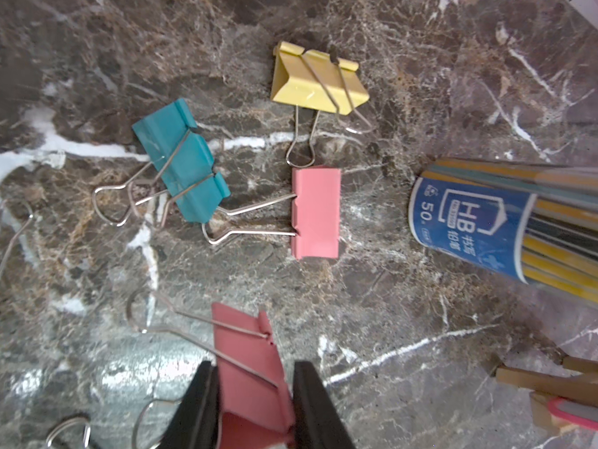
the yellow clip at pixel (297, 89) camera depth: 15.0 centimetres.
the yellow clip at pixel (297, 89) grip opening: 3.0 centimetres.
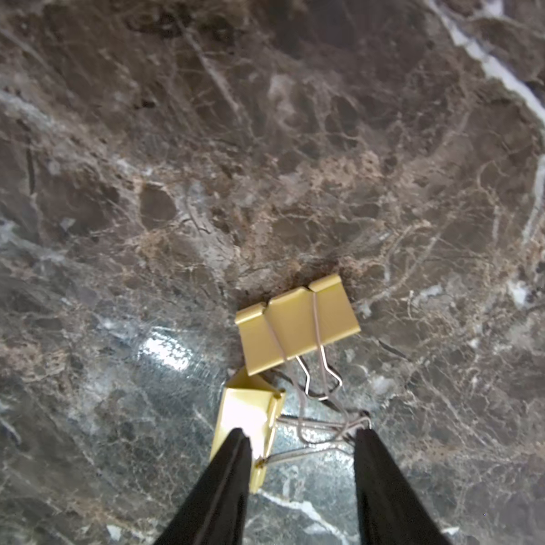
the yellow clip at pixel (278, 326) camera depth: 13.3 centimetres.
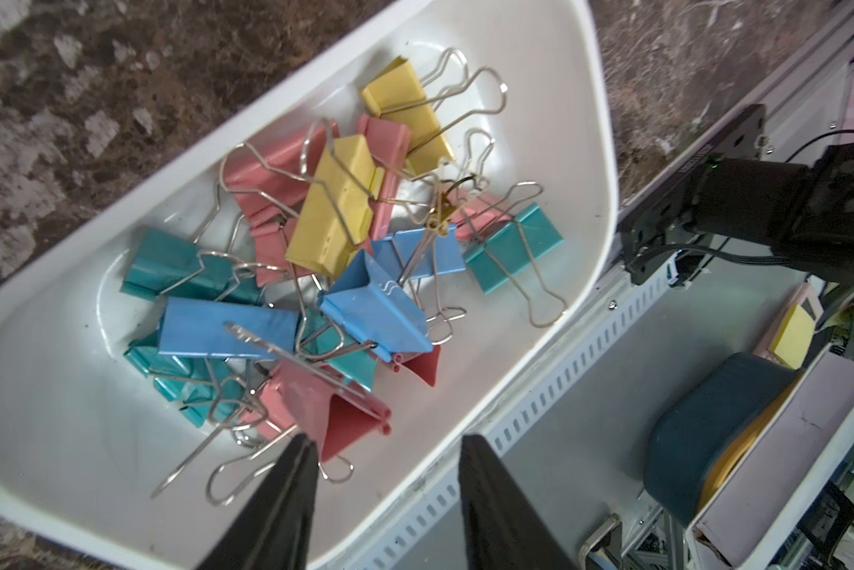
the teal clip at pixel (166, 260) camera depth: 13.7 centimetres.
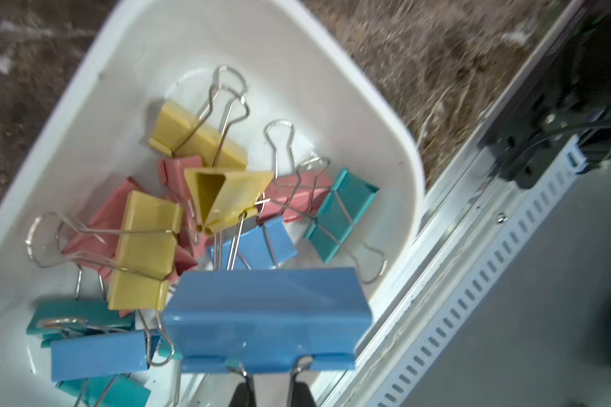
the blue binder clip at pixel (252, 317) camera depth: 7.5 centimetres.
